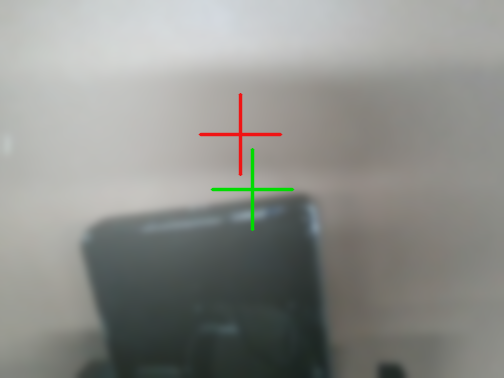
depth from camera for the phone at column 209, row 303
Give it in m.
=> approx. 0.138 m
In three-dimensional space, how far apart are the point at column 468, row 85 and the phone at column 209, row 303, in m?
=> approx. 0.102 m
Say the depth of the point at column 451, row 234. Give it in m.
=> approx. 0.141 m
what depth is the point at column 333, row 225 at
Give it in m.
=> approx. 0.141 m
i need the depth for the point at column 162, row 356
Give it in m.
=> approx. 0.143 m
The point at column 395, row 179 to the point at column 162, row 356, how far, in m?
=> approx. 0.093 m
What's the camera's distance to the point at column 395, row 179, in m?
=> approx. 0.137 m
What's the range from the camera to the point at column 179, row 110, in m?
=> approx. 0.134 m
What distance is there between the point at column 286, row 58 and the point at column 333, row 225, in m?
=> approx. 0.053 m
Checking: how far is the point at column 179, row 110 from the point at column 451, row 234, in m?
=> approx. 0.094 m
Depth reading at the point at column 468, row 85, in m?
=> approx. 0.129 m
